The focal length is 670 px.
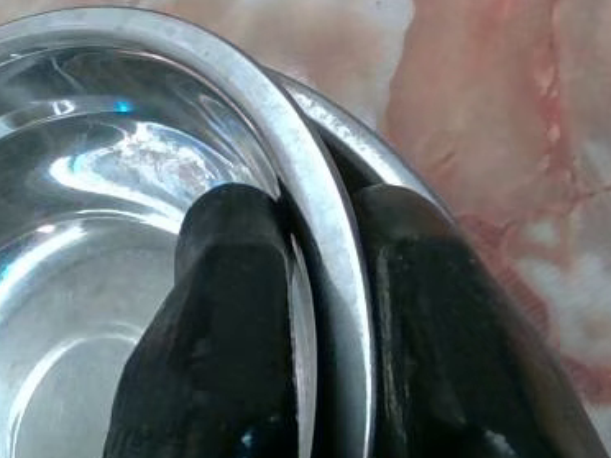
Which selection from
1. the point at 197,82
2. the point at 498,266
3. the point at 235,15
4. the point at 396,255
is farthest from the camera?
the point at 235,15

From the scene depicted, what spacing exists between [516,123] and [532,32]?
2.5cm

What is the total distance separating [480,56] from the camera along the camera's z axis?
0.16 m

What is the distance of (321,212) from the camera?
0.267 ft

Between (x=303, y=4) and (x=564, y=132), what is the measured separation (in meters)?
0.08

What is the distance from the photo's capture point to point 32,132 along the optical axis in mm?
144

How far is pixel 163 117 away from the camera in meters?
0.14

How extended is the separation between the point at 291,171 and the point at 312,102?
0.04 m

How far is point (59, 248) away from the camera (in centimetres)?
15.5

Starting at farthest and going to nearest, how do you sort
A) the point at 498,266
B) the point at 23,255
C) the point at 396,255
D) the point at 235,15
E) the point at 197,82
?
the point at 235,15 → the point at 23,255 → the point at 498,266 → the point at 197,82 → the point at 396,255

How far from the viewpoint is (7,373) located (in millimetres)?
150

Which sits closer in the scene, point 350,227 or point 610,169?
point 350,227

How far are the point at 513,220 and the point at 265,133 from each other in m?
0.07

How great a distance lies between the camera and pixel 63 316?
0.496ft

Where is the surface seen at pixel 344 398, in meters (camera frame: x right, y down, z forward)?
(0.004, 0.017, 0.069)

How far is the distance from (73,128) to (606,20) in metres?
0.12

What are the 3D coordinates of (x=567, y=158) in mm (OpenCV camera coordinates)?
(53, -15, 140)

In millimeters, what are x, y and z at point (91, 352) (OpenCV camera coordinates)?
(-49, 28, 147)

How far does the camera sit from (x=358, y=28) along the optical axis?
0.17 m

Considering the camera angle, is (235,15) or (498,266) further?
(235,15)

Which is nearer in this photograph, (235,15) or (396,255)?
(396,255)

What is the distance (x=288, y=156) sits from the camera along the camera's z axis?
0.291 ft

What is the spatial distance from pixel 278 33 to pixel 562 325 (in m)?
0.10
